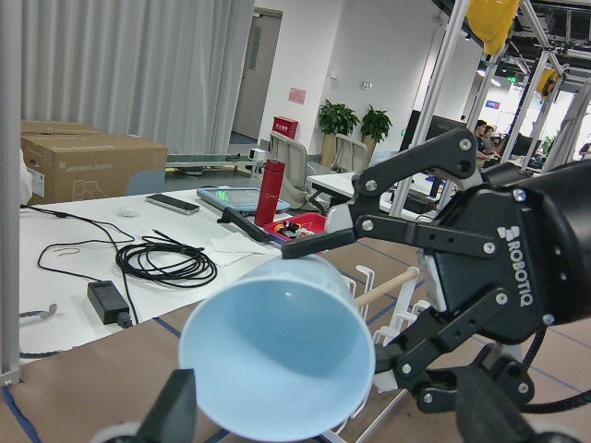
What's the forward offset of the blue cup seen at x=278, y=348 from the fingertips along the tool axis in cm? Tell me briefly.
Roughly 7.4 centimeters ahead of the tips.
Which way, and how far, should the hand shift sideways to be centered on the blue cup seen at x=278, y=348 in cm? Answer in a sentence.
I'd say 2.4 centimeters to the left.
